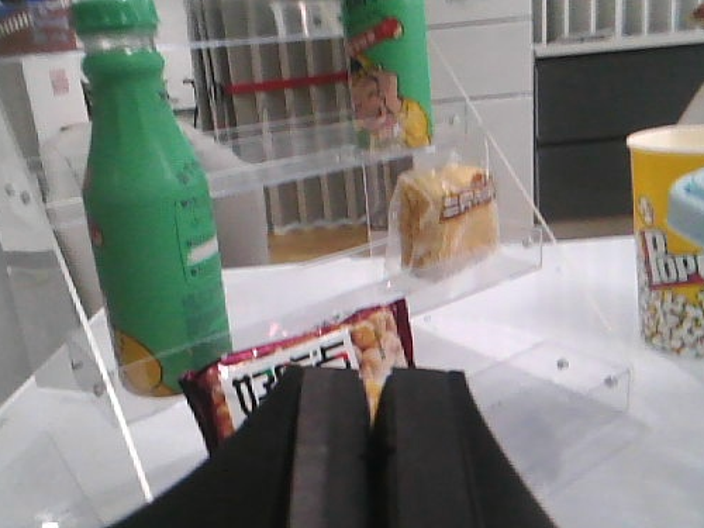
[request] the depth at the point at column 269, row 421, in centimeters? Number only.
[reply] 9.7
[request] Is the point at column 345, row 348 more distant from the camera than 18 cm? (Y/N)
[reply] Y
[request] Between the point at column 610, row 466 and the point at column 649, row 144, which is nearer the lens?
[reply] point at column 610, row 466
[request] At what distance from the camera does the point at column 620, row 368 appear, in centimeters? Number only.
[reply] 56.1
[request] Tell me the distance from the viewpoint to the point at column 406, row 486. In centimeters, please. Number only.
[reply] 8.2
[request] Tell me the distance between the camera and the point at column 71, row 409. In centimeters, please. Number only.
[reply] 60.7
